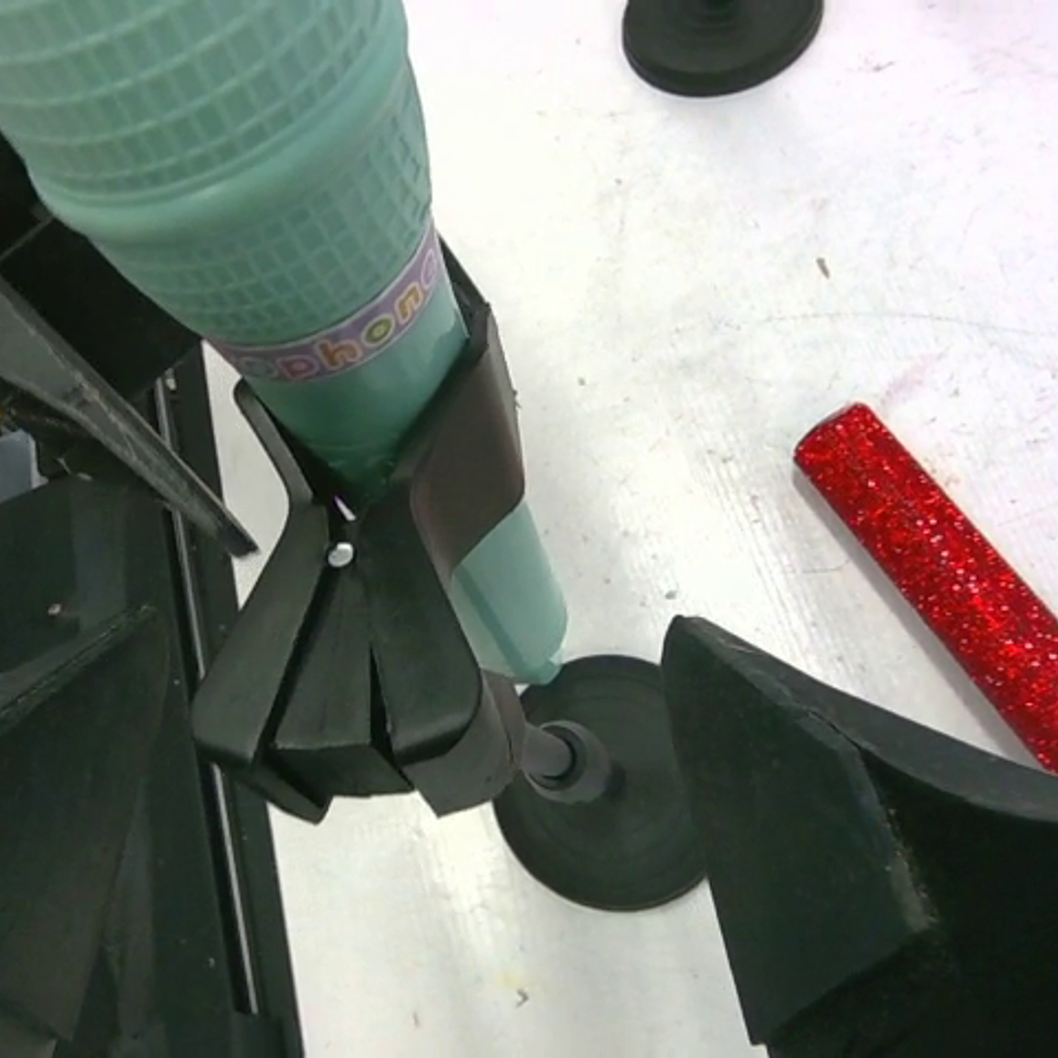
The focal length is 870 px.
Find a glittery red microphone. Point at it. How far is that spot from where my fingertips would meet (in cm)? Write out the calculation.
Where the fingertips would meet: at (412, 635), depth ≈ 14.9 cm
Glittery red microphone: at (1039, 677), depth ≈ 32.1 cm
Forward = object depth - fingertip depth = 32.1 - 14.9 = 17.2 cm
Right of the fingertips ≈ 23.1 cm
Down from the fingertips ≈ 3.8 cm
Total distance = √(forward² + right² + down²) = √(17.2² + 23.1² + 3.8²) = 29.0 cm
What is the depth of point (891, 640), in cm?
37.3
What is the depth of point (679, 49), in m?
0.487
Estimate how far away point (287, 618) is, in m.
0.124
